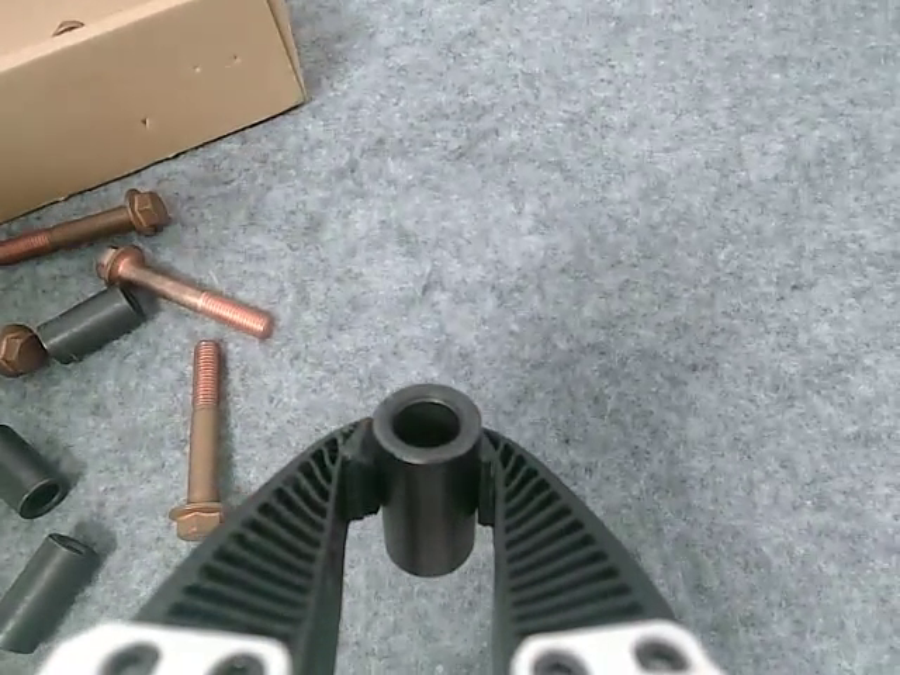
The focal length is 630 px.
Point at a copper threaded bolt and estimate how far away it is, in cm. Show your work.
Location: (123, 263)
Edge pixels: (101, 257), (272, 319)
Apparent size = sqrt((272 - 101)^2 + (319 - 257)^2) = 182 px
Physical size: about 7.2 cm
Depth = focal length * physical size / apparent size = 630 * 7.2 / 182 = 24.9 cm
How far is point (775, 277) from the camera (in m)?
0.26
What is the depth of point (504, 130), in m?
0.29
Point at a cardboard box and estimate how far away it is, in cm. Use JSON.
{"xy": [158, 78], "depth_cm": 25.3}
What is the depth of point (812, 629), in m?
0.20
